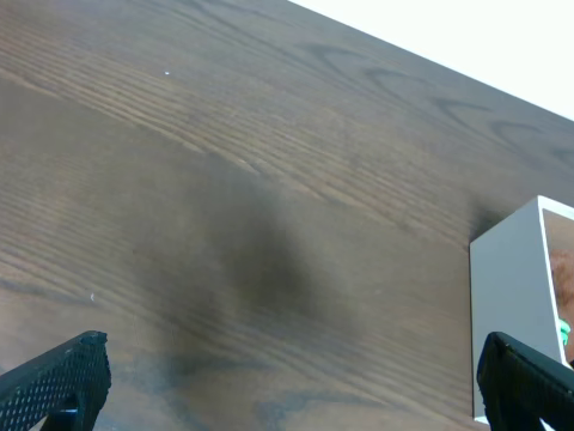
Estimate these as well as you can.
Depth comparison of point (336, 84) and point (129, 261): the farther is point (336, 84).
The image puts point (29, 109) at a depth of 0.38 m.
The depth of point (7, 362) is 0.27 m.
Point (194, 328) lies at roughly 0.32 m from the camera.
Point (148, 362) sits 0.30 m from the camera.
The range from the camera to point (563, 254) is 0.36 m.
